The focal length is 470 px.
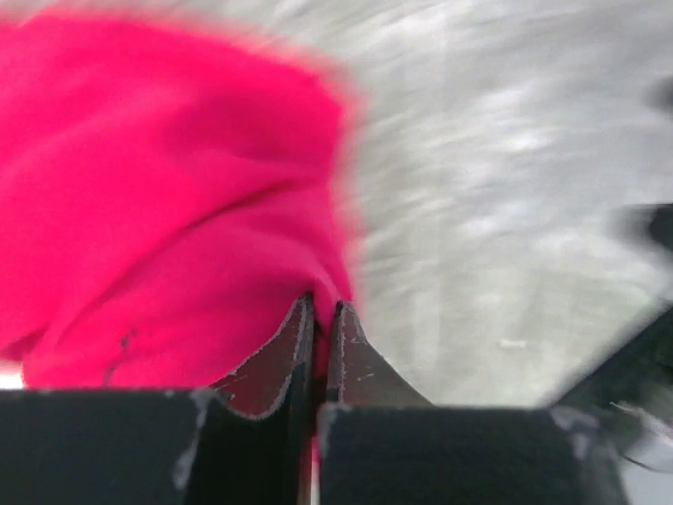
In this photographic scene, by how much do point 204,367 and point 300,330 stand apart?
104 millimetres

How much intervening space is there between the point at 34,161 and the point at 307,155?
11.9 centimetres

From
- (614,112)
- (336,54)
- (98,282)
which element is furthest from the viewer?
(614,112)

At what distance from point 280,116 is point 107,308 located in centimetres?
11.8

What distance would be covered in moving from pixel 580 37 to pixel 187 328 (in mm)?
329

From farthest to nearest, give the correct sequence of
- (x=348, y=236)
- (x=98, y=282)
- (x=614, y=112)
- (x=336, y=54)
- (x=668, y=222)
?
(x=614, y=112) > (x=348, y=236) > (x=336, y=54) > (x=98, y=282) > (x=668, y=222)

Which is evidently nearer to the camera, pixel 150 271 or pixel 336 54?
pixel 150 271

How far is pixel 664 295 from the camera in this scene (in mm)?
433

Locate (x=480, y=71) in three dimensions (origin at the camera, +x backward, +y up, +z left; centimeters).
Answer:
(-30.0, 11.7, -9.3)

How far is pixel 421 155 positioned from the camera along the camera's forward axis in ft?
0.96

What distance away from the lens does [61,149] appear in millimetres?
193

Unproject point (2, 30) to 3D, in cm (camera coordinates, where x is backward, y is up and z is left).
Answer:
(-19.1, 8.9, 13.4)

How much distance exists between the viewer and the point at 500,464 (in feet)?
0.10

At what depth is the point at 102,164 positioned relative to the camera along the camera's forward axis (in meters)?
0.20

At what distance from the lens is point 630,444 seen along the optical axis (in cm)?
45.0

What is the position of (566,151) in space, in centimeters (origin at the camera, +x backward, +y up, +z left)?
(-34.5, 7.5, -17.2)

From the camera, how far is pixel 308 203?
0.758ft

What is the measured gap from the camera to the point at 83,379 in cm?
19.7

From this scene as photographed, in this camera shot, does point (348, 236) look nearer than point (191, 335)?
No

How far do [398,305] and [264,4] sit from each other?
19.1 cm

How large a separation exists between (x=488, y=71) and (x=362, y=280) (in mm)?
159

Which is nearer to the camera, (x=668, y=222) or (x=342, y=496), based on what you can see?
(x=342, y=496)

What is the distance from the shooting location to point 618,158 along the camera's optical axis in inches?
14.60
